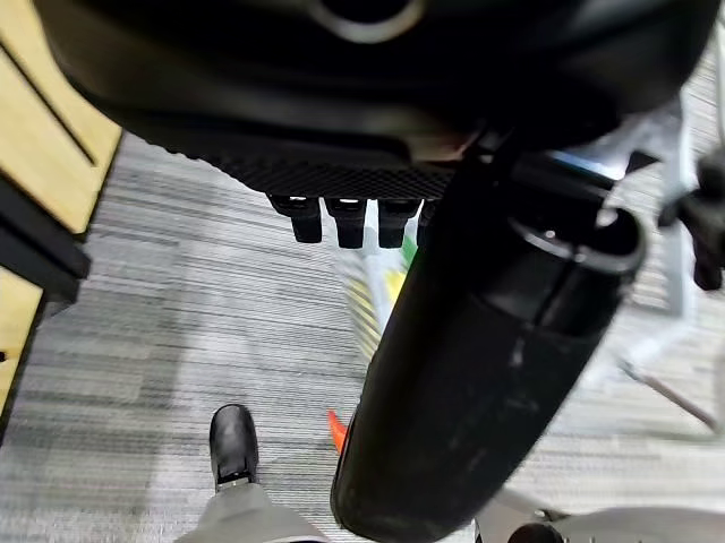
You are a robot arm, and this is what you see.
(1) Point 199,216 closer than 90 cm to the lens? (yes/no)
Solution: yes
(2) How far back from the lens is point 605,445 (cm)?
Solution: 79.3 cm
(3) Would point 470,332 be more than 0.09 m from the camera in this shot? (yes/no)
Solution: no
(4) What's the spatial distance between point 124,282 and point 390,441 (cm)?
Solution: 71.3 cm
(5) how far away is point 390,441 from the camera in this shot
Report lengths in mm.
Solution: 74 mm
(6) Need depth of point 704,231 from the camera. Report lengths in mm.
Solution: 184 mm
